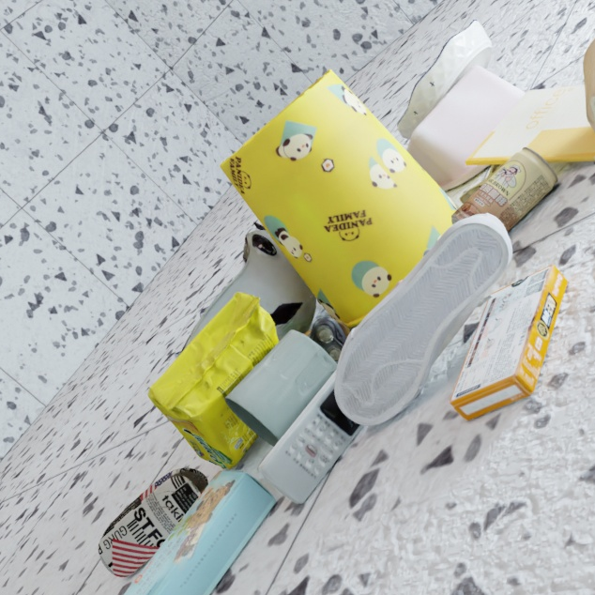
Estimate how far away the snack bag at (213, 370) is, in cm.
100.8
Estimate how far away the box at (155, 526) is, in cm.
108.0
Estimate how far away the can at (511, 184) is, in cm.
97.4
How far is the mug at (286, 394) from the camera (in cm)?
91.3
